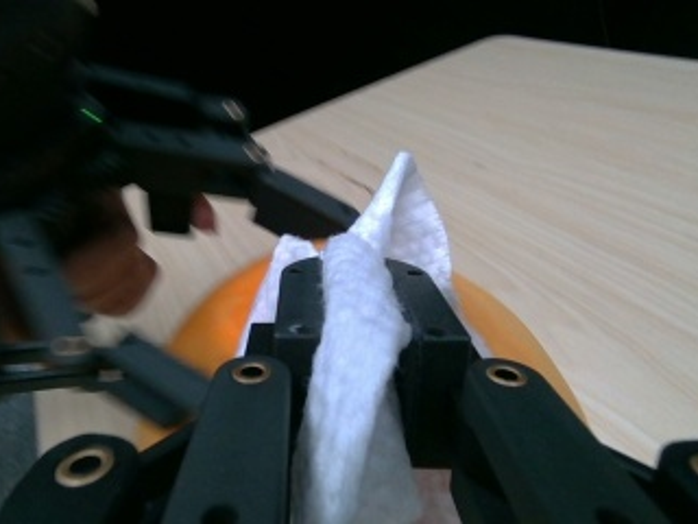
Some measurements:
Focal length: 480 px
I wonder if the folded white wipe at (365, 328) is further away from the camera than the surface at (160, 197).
nope
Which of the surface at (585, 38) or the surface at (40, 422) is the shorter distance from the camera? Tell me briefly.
The surface at (40, 422), I think.
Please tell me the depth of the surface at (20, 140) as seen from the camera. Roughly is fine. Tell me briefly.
I'd estimate 13 centimeters.
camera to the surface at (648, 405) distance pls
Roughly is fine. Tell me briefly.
Approximately 21 centimeters.
